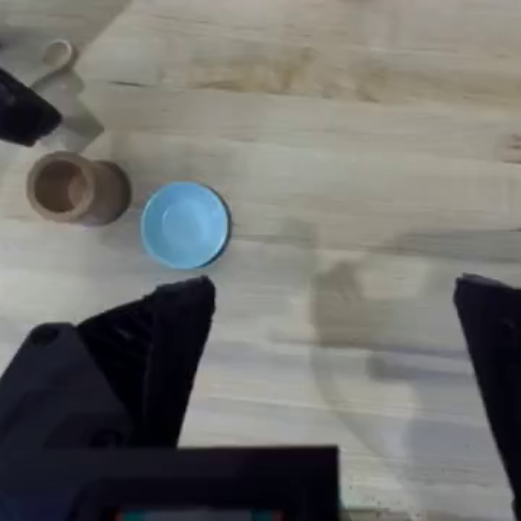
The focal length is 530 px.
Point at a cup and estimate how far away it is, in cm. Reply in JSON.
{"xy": [77, 188], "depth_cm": 47.2}
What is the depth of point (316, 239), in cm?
48.2
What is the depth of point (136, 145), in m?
0.489
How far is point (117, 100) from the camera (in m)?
0.491
